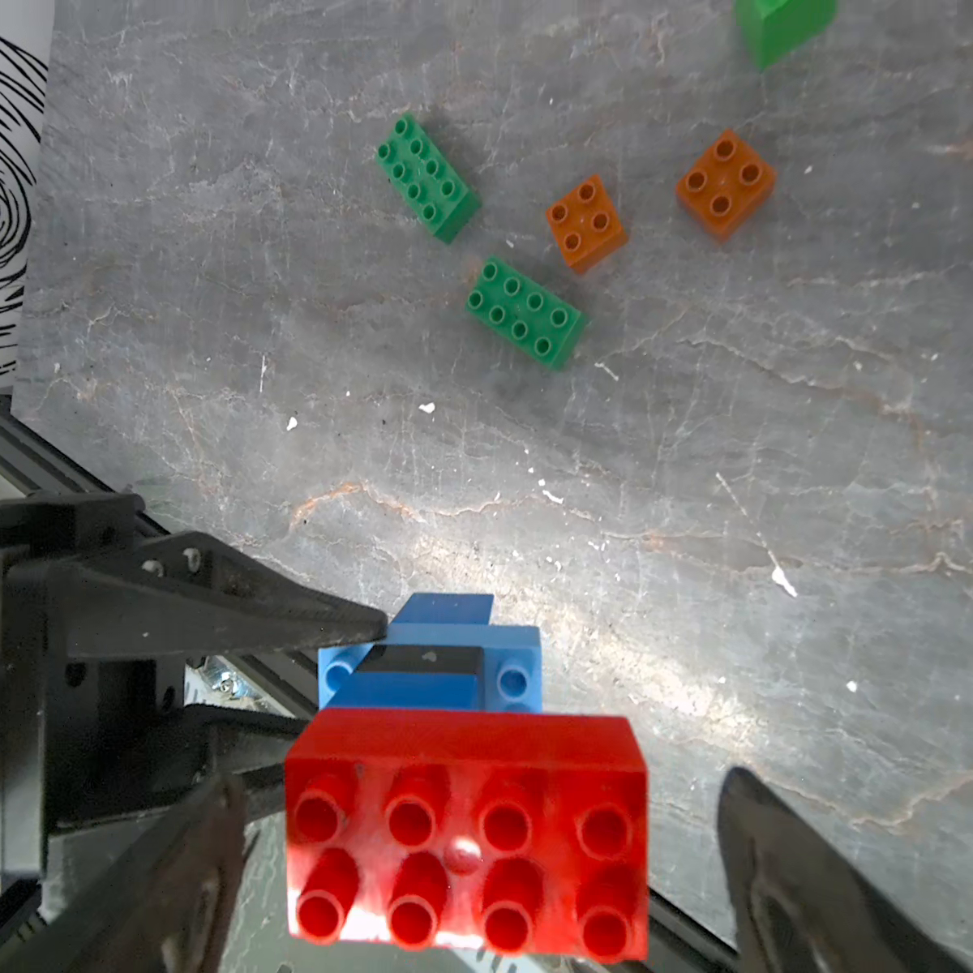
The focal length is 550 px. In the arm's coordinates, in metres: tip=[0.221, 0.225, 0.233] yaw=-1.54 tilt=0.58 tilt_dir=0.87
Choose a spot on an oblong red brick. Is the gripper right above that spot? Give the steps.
Oblong red brick: at (467, 833)
Going straight down, the gripper lands at: (484, 795)
Gap right in the image: about -0.002 m
Gap up in the image: about -0.006 m
Image right, in the arm's axes = (cos(yaw), sin(yaw)) = (cos(-1.54), sin(-1.54)) = (0.031, -1.000)
Image up, in the arm's axes = (-sin(yaw), cos(yaw)) = (1.000, 0.031)
Move = gap right * image right + gap up * image up = -0.002 * (0.031, -1.000) + (-0.006) * (1.000, 0.031) = (-0.006, 0.002) m
New position = tip + move = (0.221, 0.225) + (-0.006, 0.002) = (0.215, 0.227) m
Length of the move = sqrt((-0.006)^2 + 0.002^2) = 0.006 m
Lined up (within 0.02 m)? 0.006 < 0.02, so yes
